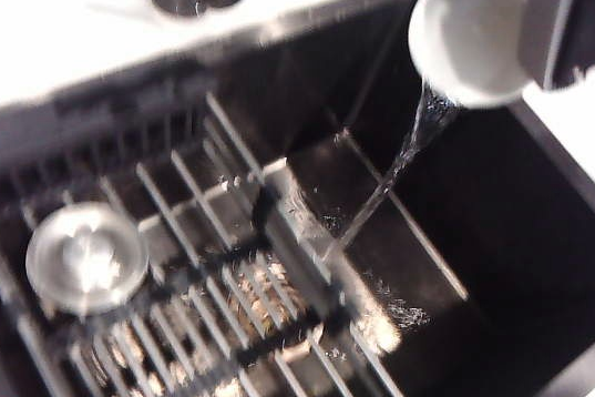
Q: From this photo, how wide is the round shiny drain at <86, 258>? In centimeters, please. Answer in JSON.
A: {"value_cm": 8.9}
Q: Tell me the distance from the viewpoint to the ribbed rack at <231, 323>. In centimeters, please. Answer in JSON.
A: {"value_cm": 40.4}
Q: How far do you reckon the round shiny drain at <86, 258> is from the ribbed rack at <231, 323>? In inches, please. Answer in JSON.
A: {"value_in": 4.7}
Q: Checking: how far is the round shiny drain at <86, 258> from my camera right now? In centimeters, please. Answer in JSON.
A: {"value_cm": 38.1}
